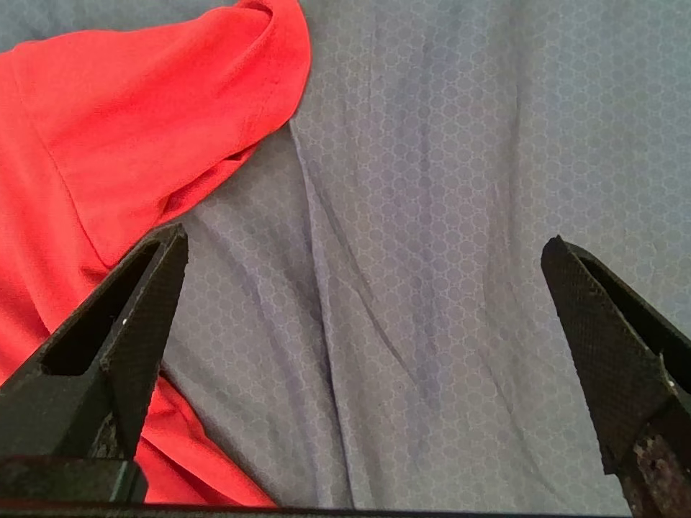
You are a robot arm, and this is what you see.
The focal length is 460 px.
quick q: the point at (452, 375) under 10 centimetres from the cam?
1: Yes
2: No
Answer: 2: No
Depth to the point at (210, 387), please.
1: 22.8 centimetres
2: 37.6 centimetres
3: 62.0 centimetres
Answer: 1: 22.8 centimetres
Depth reading at the point at (422, 284)?
1: 42.7 centimetres
2: 162.4 centimetres
3: 21.9 centimetres
4: 83.3 centimetres
Answer: 3: 21.9 centimetres
Camera distance of the point at (346, 257)?
1: 10.3 centimetres
2: 21.7 centimetres
Answer: 2: 21.7 centimetres
what is distance of the point at (196, 219) to the camera
1: 60.8 centimetres
2: 37.0 centimetres
3: 22.6 centimetres
Answer: 3: 22.6 centimetres
Estimate depth: the point at (139, 196).
1: 21.7 centimetres
2: 5.6 centimetres
3: 11.0 centimetres
4: 2.8 centimetres
Answer: 1: 21.7 centimetres
Give the depth of the point at (0, 42) relative to the camera.
1: 34.3 centimetres
2: 23.2 centimetres
3: 50.6 centimetres
Answer: 2: 23.2 centimetres
Kindly provide the distance between the point at (196, 219) and the point at (0, 42).
1: 6.5 centimetres
2: 14.2 centimetres
Answer: 2: 14.2 centimetres
